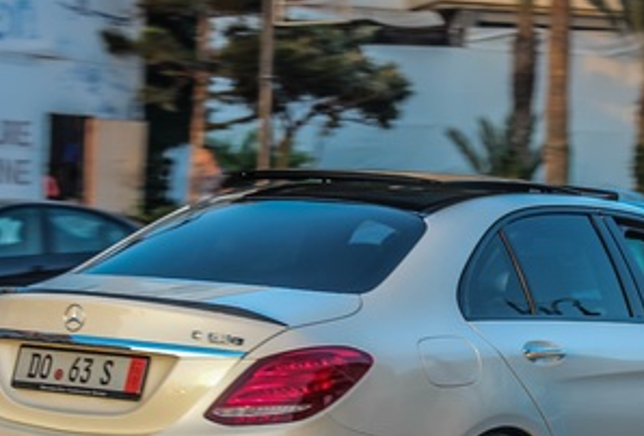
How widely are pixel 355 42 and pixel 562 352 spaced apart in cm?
3373

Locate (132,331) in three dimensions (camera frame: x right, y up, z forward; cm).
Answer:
(-57, -34, 543)

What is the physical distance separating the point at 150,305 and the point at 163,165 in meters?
28.2

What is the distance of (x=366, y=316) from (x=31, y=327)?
1060mm

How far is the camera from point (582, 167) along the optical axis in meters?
45.5

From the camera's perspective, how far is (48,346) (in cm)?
561

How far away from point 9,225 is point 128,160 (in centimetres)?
1394

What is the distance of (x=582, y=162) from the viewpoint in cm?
4562

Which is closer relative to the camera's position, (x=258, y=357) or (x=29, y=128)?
(x=258, y=357)

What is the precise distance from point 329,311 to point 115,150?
970 inches

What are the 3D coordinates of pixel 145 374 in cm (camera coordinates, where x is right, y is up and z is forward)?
(-52, -46, 537)

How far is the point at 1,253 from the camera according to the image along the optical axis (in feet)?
52.1

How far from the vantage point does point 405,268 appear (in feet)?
18.7

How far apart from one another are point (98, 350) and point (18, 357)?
0.33 meters

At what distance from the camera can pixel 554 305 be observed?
242 inches

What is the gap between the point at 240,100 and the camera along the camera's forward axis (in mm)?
36926

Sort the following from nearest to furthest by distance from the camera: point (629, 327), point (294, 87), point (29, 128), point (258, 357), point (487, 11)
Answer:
point (258, 357), point (629, 327), point (29, 128), point (294, 87), point (487, 11)

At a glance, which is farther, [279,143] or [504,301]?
[279,143]

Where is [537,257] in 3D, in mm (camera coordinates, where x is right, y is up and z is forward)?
(743, -138, 6193)

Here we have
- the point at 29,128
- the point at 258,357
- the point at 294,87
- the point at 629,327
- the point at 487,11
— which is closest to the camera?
the point at 258,357

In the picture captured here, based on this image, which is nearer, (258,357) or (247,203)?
(258,357)

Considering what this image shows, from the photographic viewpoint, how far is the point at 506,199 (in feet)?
20.6

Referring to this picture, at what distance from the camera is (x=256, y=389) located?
17.1 ft
